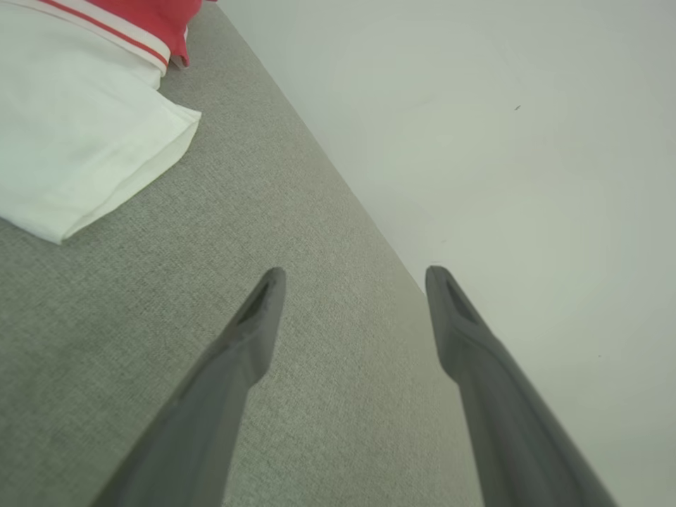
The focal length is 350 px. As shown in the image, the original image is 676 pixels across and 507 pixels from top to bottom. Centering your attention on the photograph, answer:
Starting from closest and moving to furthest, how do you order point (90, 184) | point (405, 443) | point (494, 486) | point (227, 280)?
point (494, 486), point (90, 184), point (227, 280), point (405, 443)

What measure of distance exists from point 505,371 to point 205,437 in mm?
61

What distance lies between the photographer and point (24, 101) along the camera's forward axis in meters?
0.15

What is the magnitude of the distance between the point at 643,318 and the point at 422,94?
632 millimetres

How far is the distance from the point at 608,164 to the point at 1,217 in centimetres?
71.4

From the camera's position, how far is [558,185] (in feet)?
1.84

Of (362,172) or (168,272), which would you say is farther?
(362,172)

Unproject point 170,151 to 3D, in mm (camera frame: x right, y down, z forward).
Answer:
(-103, -62, 211)

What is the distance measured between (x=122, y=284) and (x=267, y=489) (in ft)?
0.41

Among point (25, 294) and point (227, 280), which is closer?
point (25, 294)

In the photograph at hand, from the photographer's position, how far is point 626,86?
0.48m

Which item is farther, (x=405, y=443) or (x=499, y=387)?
(x=405, y=443)

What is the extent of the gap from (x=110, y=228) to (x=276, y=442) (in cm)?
14.0

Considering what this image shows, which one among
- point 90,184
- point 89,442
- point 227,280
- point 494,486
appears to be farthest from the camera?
point 227,280

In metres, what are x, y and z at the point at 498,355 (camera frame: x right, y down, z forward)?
(0.035, 0.023, 0.073)

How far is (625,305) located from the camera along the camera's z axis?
64.1cm

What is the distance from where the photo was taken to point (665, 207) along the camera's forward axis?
546 millimetres

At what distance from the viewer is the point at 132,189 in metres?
0.18

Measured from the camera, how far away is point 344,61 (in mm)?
534

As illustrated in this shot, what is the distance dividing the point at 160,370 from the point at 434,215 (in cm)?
54.8

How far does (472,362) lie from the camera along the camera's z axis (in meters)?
0.07

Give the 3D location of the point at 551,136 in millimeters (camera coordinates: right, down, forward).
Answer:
(339, -188, 531)

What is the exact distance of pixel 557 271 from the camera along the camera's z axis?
0.63 m
